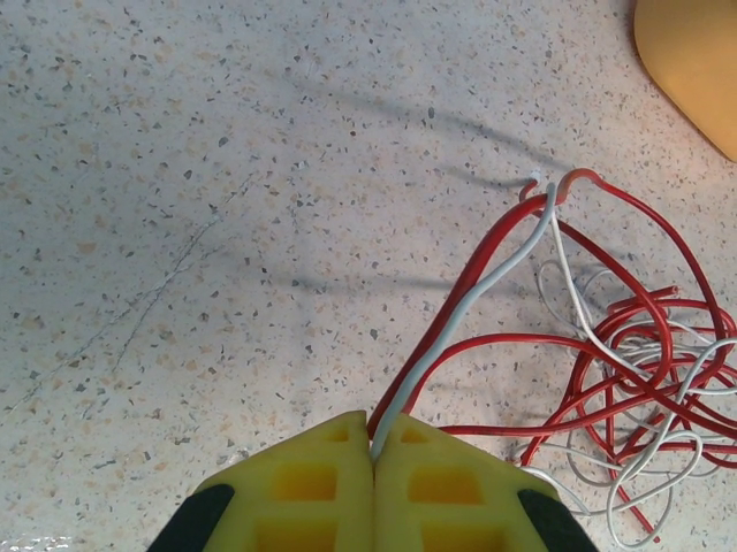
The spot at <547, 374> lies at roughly 21.5 cm from the camera.
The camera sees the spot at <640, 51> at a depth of 25.3 cm.
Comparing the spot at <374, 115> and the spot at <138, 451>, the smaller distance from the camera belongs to the spot at <138, 451>.
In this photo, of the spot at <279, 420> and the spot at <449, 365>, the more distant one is the spot at <449, 365>.
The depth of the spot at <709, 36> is 21.9 cm.
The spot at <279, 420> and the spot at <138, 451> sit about 4.8 cm from each other.
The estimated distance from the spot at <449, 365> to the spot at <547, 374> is 5.4 cm.
